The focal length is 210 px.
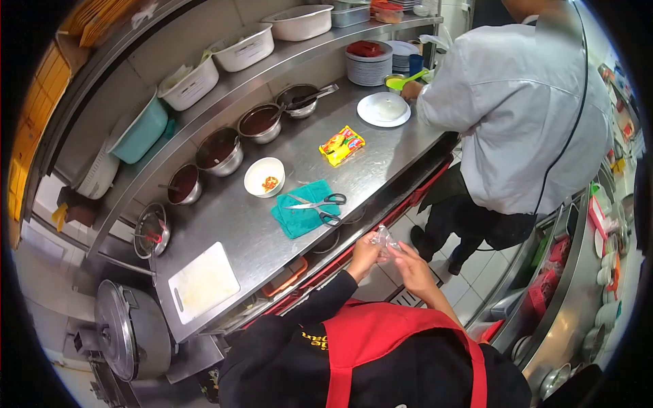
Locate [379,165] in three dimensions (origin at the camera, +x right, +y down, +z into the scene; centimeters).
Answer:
(17.1, -13.0, 70.1)

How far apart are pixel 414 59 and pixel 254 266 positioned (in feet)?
3.867

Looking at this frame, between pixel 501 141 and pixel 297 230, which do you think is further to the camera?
pixel 297 230

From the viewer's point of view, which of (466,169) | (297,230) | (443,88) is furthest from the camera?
(297,230)

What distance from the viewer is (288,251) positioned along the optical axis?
625mm

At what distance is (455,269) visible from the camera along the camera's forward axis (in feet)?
3.740

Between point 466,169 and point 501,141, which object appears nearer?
point 501,141

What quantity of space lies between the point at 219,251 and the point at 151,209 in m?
0.417

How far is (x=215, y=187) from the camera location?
0.782 meters

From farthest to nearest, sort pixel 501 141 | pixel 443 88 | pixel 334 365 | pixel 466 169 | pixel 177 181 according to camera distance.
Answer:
pixel 177 181 > pixel 466 169 > pixel 443 88 > pixel 501 141 > pixel 334 365

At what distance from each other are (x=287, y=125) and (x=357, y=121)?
30.1cm

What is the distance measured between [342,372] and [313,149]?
2.411 ft

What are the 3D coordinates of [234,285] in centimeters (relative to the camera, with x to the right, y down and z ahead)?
(-30.8, 26.6, 59.5)

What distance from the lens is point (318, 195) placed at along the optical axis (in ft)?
2.208

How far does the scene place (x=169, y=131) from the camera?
0.411m

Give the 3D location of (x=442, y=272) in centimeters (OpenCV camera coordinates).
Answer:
(75.3, 45.8, 119.7)

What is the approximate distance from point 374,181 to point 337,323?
0.503 metres

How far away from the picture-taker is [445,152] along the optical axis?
1041mm

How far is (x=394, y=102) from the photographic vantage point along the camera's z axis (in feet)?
2.552

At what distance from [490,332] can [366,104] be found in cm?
127.3

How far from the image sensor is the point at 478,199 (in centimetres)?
38.3

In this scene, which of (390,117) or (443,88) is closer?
(443,88)

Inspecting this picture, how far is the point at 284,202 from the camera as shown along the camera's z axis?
67.6 cm
